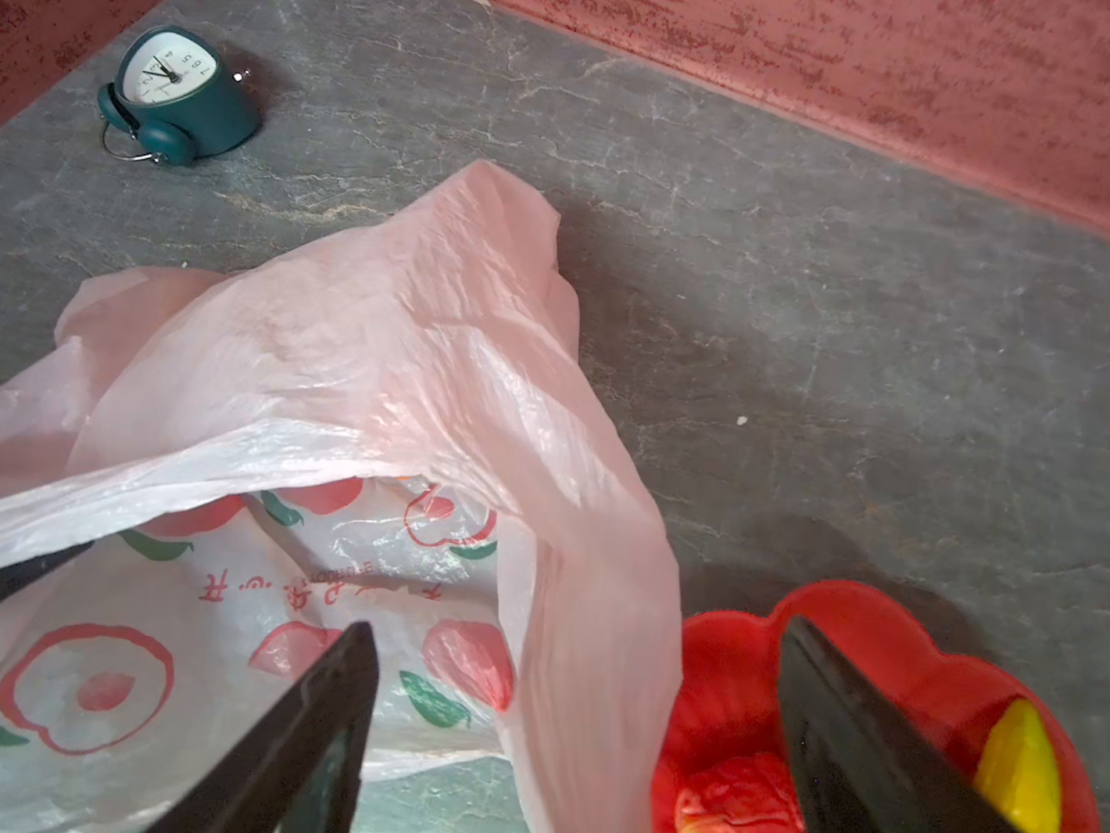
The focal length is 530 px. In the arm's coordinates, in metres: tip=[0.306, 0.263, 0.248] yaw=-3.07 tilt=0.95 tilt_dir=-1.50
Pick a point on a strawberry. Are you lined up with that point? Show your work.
Strawberry: pixel (730, 792)
Going straight down, the gripper lands at: (565, 654)
Gap right in the image ~ 0.076 m
Gap up in the image ~ -0.054 m
Image right, in the arm's axes = (cos(yaw), sin(yaw)) = (cos(-3.07), sin(-3.07)) = (-0.997, -0.072)
Image up, in the arm's axes = (-sin(yaw), cos(yaw)) = (0.072, -0.997)
Move = gap right * image right + gap up * image up = 0.076 * (-0.997, -0.072) + (-0.054) * (0.072, -0.997) = (-0.080, 0.048) m
Goal = tip + move = (0.306, 0.263) + (-0.080, 0.048) = (0.226, 0.311) m
Distance to move = sqrt((-0.080)**2 + 0.048**2) = 0.093 m
Lined up (within 0.02 m)? 0.093 >= 0.02, so no
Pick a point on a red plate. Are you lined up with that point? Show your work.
Red plate: pixel (885, 630)
Going straight down, the gripper lands at: (565, 654)
Gap right in the image ~ 0.164 m
Gap up in the image ~ 0.008 m
Image right, in the arm's axes = (cos(yaw), sin(yaw)) = (cos(-3.07), sin(-3.07)) = (-0.997, -0.072)
Image up, in the arm's axes = (-sin(yaw), cos(yaw)) = (0.072, -0.997)
Move = gap right * image right + gap up * image up = 0.164 * (-0.997, -0.072) + 0.008 * (0.072, -0.997) = (-0.163, -0.020) m
Goal = tip + move = (0.306, 0.263) + (-0.163, -0.020) = (0.143, 0.243) m
Distance to move = sqrt((-0.163)**2 + (-0.020)**2) = 0.164 m
Lined up (within 0.02 m)? 0.164 >= 0.02, so no
